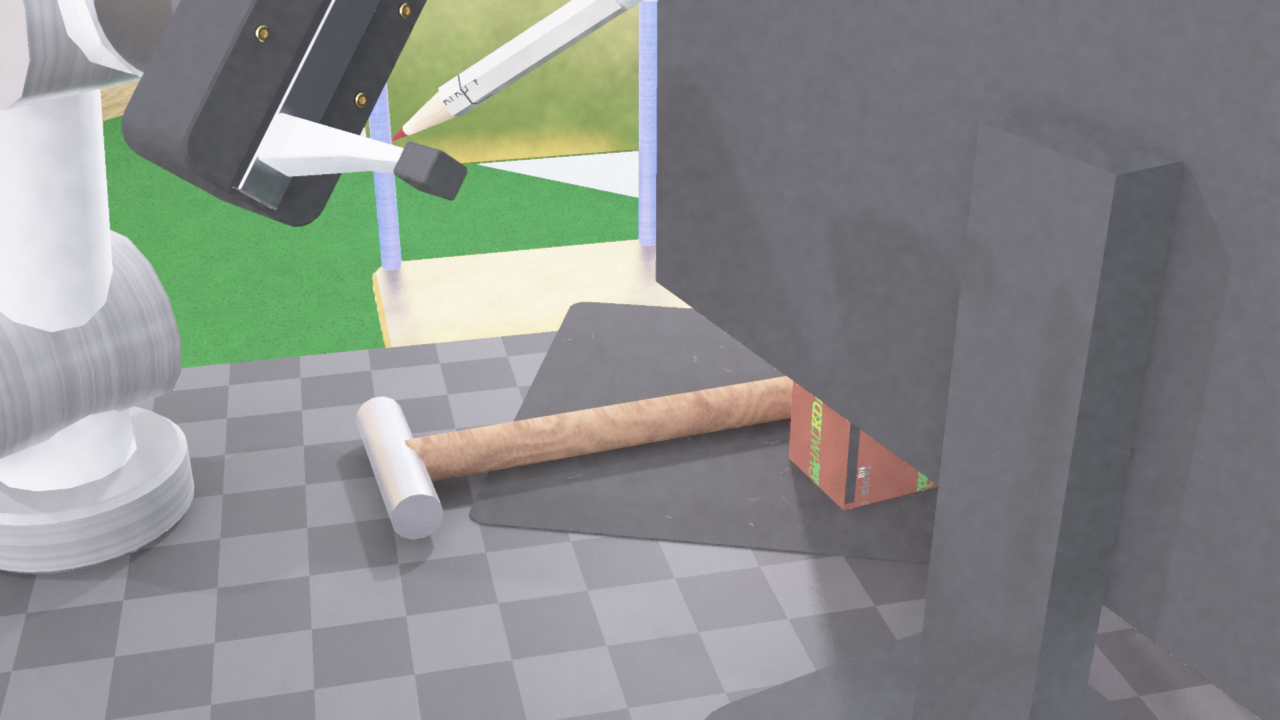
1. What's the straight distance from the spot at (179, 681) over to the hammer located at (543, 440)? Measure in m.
0.234
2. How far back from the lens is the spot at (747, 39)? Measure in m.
0.569
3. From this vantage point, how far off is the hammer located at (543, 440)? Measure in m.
0.767
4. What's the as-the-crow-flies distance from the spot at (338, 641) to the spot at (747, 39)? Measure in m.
0.326
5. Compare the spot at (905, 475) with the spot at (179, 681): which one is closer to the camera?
spot at (179, 681)
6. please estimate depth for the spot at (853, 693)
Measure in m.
0.595
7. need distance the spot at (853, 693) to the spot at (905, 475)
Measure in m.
0.178
